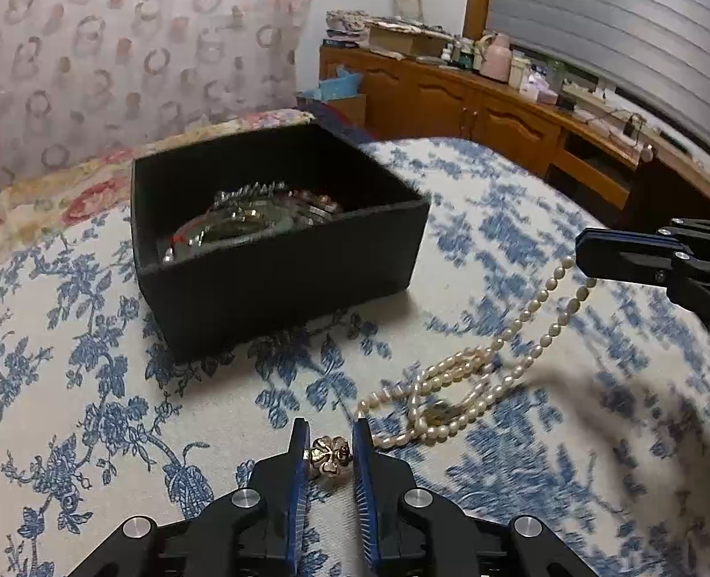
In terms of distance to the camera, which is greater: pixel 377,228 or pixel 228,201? Pixel 228,201.
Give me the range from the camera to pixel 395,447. 13.2 cm.
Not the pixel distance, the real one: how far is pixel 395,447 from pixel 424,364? 4.4 cm.
